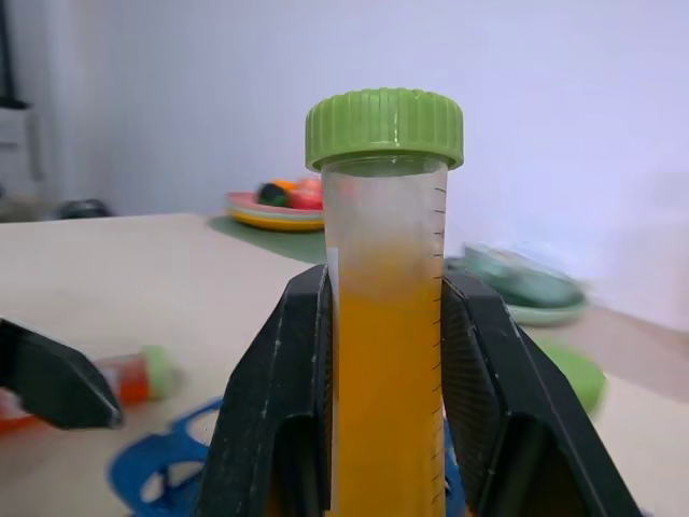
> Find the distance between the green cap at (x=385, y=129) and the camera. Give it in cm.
7.4 cm
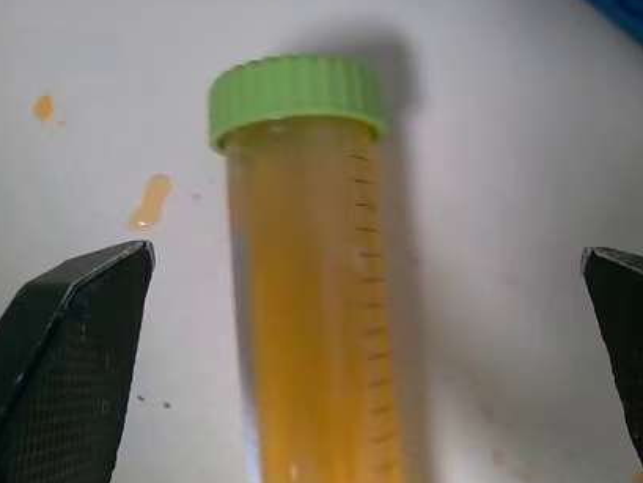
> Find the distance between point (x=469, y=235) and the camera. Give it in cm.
13.7 cm
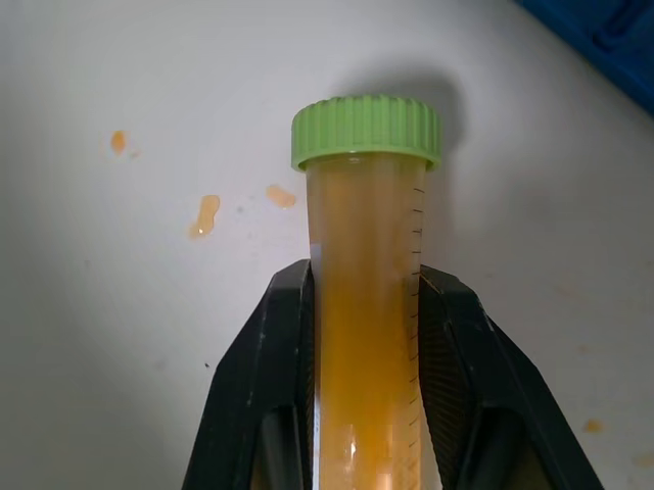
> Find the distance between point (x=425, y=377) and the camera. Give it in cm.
8.5 cm
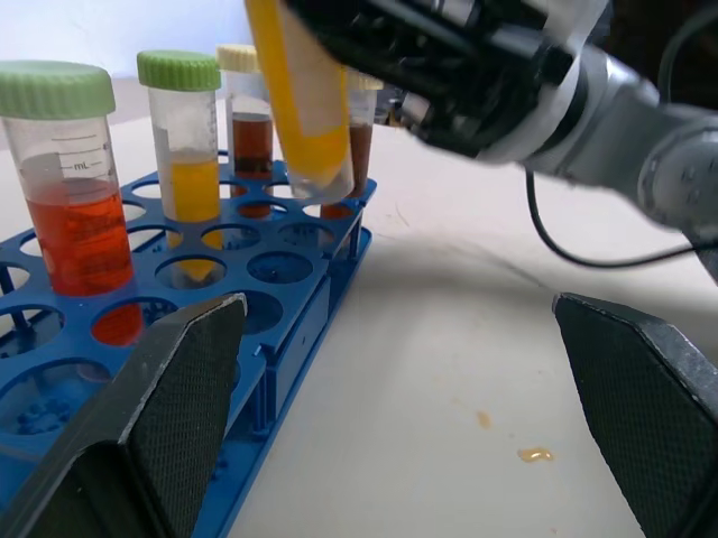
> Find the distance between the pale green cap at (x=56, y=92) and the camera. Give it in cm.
12.6 cm
